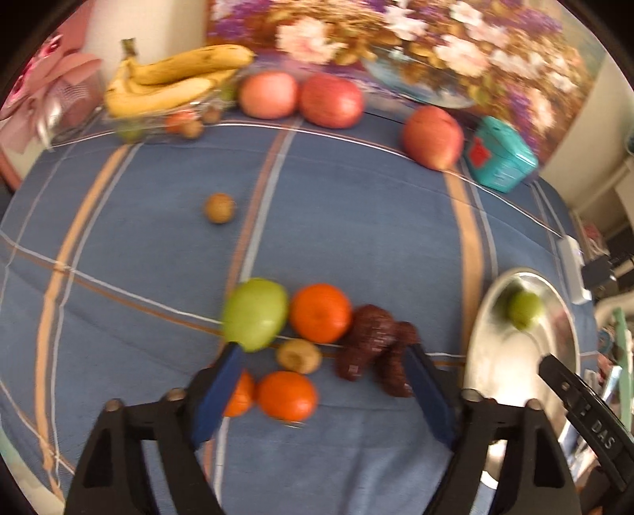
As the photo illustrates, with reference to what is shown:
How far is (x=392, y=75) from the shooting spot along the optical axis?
22.6cm

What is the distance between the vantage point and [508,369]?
0.597ft

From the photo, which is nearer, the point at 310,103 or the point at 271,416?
the point at 271,416

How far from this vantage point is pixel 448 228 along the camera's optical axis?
0.713 ft

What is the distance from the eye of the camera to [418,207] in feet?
0.725

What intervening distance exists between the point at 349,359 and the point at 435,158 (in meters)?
0.232

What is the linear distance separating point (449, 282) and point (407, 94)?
0.258 meters

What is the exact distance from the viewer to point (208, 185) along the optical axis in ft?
0.660

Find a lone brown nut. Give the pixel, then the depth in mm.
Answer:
[219, 207], 177 mm

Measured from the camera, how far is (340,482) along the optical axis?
0.437 feet

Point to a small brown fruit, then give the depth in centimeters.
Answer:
(298, 355), 14.7 centimeters

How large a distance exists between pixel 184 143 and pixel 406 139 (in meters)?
0.258

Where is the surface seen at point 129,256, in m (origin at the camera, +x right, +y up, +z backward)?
(-0.171, 0.019, -0.168)

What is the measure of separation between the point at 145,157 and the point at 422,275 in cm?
32.8

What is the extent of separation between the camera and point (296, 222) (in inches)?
7.81

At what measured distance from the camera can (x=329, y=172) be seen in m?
0.221

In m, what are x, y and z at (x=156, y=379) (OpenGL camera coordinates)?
(-0.124, -0.076, -0.141)

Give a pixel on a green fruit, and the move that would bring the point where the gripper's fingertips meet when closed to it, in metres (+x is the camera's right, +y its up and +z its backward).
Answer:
(256, 314), offset (-0.038, 0.013, -0.010)

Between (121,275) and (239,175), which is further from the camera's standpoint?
(239,175)

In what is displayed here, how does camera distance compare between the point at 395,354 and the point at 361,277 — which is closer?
the point at 395,354
